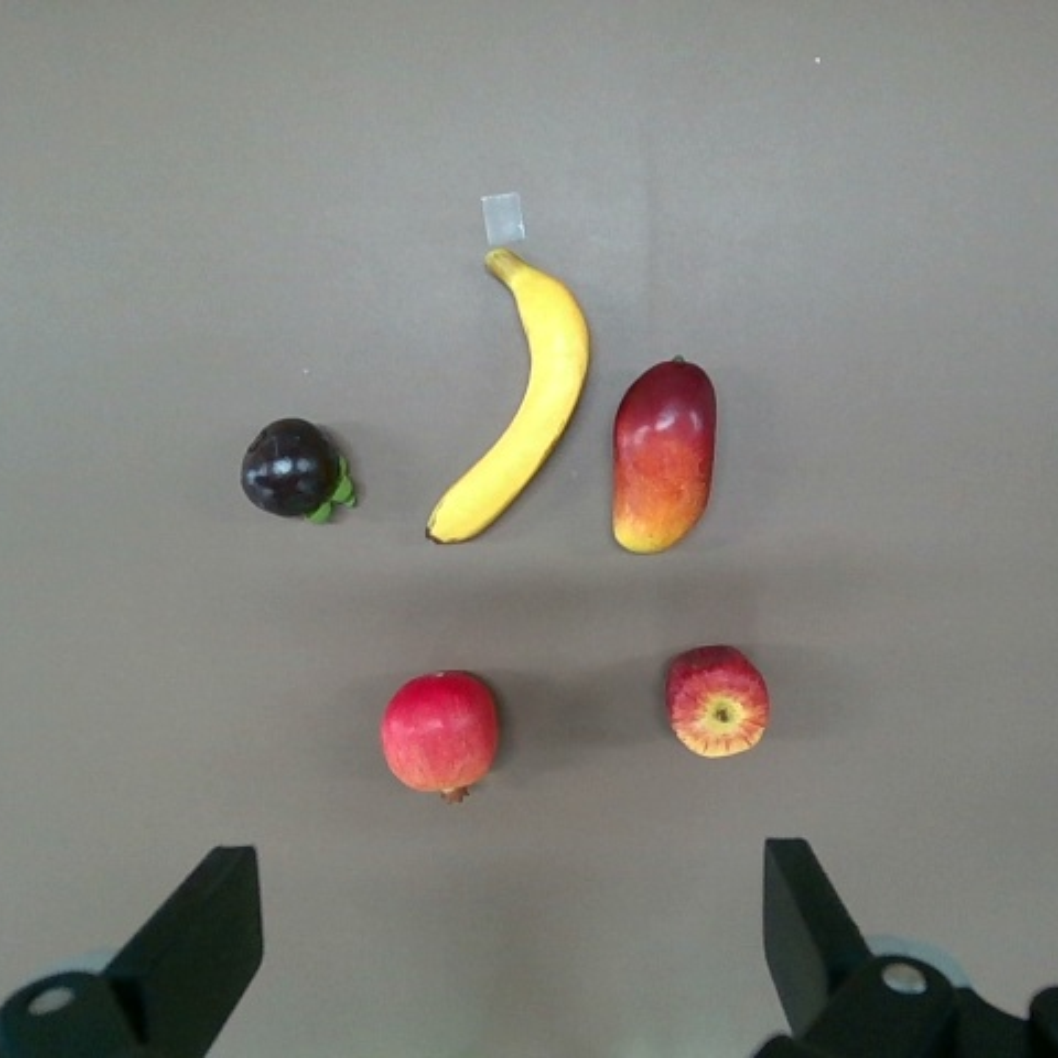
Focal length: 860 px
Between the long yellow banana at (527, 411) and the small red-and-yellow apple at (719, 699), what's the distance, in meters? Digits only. 0.216
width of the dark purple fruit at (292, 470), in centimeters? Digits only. 6.1
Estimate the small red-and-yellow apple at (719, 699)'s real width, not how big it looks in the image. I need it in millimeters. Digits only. 63
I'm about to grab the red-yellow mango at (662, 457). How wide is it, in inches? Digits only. 2.4
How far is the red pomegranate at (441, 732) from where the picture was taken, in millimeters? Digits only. 540
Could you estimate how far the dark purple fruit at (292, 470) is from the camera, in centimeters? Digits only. 52.7
